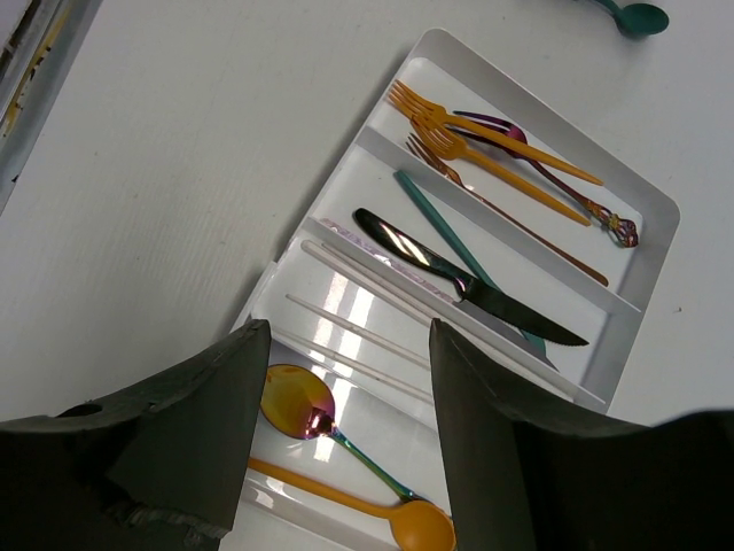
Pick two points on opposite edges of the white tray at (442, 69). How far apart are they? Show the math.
True size ≈ 26.9 cm
Opposite edges: (333, 172), (624, 364)
Size in the image = √((624 − 333)² + (364 − 172)²) = 349 px
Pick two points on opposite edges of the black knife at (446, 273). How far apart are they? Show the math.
True size ≈ 19.8 cm
Opposite edges: (354, 219), (565, 344)
Size in the image = √((565 − 354)² + (344 − 219)²) = 245 px
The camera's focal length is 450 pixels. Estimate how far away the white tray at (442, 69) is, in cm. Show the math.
Depth = focal length × true size ÷ size in the image = 450 × 26.9 ÷ 349 = 34.7 cm
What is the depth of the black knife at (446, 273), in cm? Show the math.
Depth = focal length × true size ÷ size in the image = 450 × 19.8 ÷ 245 = 36.4 cm
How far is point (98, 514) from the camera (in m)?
0.061
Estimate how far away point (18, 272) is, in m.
0.282
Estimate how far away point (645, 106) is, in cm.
42.7
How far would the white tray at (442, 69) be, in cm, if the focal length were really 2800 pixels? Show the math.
Depth = focal length × true size ÷ size in the image = 2800 × 26.9 ÷ 349 = 215.8 cm
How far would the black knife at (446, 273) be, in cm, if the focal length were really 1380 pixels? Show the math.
Depth = focal length × true size ÷ size in the image = 1380 × 19.8 ÷ 245 = 111.5 cm
